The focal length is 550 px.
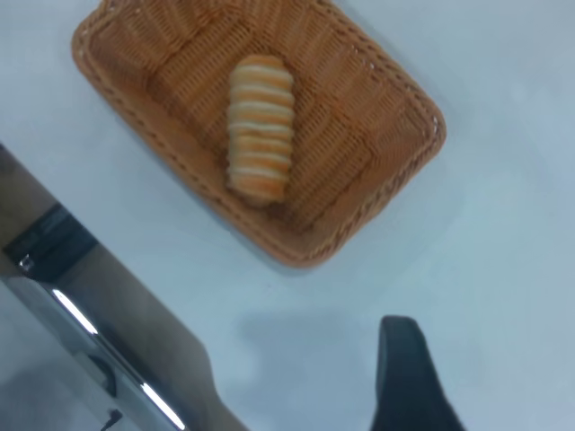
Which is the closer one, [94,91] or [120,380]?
[94,91]

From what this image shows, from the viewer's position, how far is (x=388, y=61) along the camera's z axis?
490mm

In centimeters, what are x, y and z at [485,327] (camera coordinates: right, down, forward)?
(20.1, 10.7, 54.8)

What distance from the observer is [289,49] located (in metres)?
0.550

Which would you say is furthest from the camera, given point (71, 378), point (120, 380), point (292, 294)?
point (120, 380)

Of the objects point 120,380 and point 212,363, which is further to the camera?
point 120,380

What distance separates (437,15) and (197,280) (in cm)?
38.1

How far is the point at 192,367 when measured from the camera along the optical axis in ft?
4.456

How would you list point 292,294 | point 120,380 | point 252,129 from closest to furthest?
point 252,129 < point 292,294 < point 120,380

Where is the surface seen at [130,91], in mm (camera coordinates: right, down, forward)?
(-141, -119, 509)

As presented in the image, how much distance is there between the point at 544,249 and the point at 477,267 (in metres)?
0.074

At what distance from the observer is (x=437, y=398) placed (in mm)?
92

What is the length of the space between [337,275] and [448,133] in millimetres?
192

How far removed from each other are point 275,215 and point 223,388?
0.173m

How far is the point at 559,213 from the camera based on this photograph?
0.572 metres

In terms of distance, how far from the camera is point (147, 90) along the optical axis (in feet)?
1.808

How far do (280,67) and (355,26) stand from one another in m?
0.081

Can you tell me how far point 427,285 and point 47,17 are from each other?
477mm

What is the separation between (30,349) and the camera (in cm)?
83.7

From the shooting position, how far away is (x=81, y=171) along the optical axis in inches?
21.55

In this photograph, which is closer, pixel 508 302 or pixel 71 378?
pixel 508 302

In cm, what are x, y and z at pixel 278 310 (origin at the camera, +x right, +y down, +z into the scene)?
(-0.5, 8.9, 53.8)

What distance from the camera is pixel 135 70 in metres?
0.539
